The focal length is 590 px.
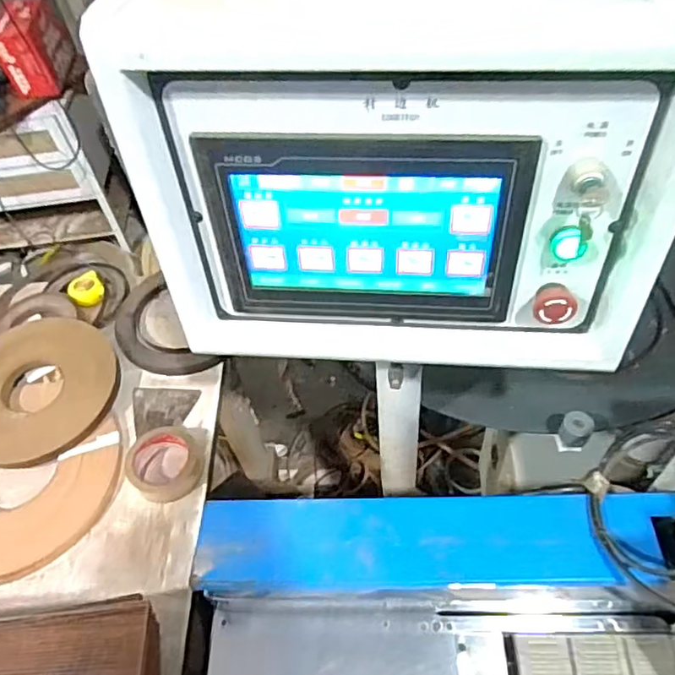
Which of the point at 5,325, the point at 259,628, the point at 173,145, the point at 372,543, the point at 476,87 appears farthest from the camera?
the point at 5,325

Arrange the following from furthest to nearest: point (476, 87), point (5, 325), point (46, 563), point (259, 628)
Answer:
point (5, 325) > point (46, 563) > point (259, 628) > point (476, 87)

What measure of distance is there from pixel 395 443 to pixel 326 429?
3.009ft

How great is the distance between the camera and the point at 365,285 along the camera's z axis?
56.3 cm

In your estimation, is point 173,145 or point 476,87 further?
point 173,145

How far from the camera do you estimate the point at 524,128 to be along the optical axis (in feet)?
1.424

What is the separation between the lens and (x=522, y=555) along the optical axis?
2.120 feet

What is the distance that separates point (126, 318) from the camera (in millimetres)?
1020

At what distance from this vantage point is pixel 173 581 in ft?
2.528

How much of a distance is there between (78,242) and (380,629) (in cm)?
214.4

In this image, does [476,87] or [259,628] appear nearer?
[476,87]

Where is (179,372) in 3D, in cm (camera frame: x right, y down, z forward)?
(-26.0, 5.8, 98.1)

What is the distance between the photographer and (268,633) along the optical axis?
0.716 metres

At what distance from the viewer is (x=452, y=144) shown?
453 millimetres

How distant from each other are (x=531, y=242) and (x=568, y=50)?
0.163 meters

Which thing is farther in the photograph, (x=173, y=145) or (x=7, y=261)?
(x=7, y=261)

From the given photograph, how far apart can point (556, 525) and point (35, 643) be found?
0.560 m

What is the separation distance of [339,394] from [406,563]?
1.245 m

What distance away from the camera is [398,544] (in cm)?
66.1

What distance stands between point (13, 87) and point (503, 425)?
6.169 ft

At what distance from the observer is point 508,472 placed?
1184 mm

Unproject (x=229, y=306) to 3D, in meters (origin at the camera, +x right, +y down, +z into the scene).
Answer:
(-0.110, -0.032, 0.603)

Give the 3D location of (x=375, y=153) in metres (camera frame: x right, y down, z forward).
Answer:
(0.030, -0.146, 0.465)
